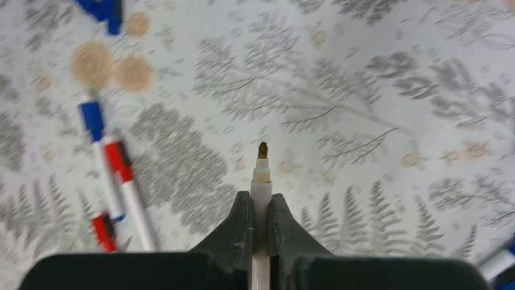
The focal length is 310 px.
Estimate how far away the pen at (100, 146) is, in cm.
27.0
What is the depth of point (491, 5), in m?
0.195
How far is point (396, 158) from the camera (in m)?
0.220
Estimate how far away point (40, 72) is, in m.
0.274
